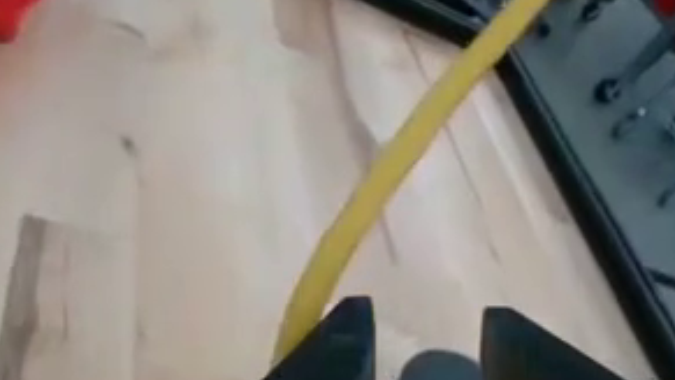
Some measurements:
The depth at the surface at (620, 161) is 2.99m.
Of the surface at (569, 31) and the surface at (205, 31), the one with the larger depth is the surface at (569, 31).
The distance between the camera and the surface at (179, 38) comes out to 0.43m.
